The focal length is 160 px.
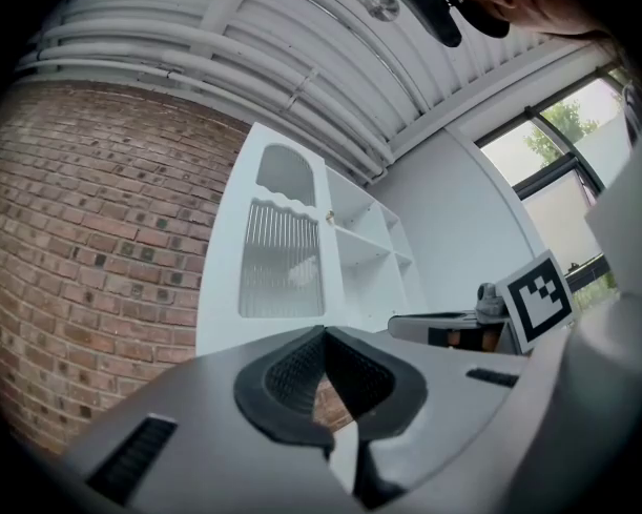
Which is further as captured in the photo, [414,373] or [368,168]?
[368,168]

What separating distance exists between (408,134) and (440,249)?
1.195m

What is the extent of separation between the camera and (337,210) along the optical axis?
0.875 meters

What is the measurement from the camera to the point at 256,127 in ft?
1.324

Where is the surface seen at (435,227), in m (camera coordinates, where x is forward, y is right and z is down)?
(1.077, 0.907, -0.230)

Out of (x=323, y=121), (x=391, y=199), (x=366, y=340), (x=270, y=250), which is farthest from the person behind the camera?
(x=391, y=199)

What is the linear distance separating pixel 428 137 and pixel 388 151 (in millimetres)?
588

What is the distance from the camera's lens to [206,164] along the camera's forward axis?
58.0cm

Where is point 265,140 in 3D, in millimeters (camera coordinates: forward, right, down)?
(406, -174, -358)

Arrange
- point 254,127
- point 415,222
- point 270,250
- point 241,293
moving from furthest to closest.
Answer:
1. point 415,222
2. point 254,127
3. point 270,250
4. point 241,293

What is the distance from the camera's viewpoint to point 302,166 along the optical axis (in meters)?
0.500

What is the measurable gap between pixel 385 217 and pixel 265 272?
88.5cm

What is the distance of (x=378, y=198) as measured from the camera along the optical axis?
5.166 feet

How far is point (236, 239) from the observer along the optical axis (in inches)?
10.39

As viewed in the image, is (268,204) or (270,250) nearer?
(270,250)

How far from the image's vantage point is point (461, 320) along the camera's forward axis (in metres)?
0.113

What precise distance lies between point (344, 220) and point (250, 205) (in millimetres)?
725

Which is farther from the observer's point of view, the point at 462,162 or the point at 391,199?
the point at 391,199

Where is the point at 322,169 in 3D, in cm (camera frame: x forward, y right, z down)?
(54.3, 0.3, -32.5)

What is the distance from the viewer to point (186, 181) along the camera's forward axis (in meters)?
0.501

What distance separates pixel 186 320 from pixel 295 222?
444 mm

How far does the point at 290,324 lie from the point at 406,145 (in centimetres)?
180.3

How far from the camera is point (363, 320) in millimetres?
751
